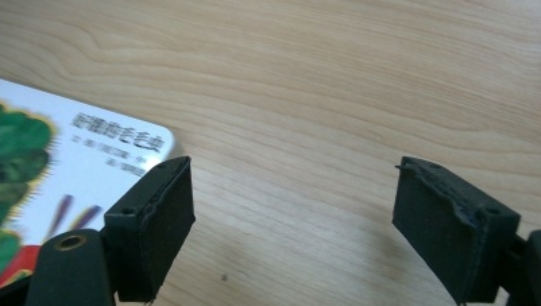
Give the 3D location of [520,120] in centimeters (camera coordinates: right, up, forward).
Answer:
(11.1, 1.4, 13.0)

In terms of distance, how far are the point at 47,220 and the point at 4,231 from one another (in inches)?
0.68

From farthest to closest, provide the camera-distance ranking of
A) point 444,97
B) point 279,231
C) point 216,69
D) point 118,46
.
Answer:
1. point 118,46
2. point 216,69
3. point 444,97
4. point 279,231

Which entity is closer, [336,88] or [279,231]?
[279,231]

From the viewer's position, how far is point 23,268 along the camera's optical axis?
0.111 m

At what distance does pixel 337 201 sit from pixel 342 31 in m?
0.102

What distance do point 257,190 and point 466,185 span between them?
3.10 inches

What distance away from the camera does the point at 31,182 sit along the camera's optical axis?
0.421 feet

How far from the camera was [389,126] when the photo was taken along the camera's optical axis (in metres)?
0.136

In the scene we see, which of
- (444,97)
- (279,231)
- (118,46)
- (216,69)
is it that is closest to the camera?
(279,231)

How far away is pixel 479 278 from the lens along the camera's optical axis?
64 mm

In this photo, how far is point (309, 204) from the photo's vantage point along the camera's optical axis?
123 millimetres

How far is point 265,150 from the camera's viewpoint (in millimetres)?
138

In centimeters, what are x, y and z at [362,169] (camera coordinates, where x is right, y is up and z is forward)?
(4.0, -0.7, 12.8)

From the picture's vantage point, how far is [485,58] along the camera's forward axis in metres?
0.148

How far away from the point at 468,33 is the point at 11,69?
27.6 cm

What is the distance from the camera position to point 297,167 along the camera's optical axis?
0.433ft

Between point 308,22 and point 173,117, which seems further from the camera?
point 308,22

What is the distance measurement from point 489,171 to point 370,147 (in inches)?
1.89

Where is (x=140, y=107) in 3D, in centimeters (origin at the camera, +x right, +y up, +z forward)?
(-7.1, 2.5, 16.0)

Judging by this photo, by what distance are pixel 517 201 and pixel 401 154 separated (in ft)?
0.150

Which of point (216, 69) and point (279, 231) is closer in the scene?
point (279, 231)

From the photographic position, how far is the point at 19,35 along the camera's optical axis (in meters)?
0.204
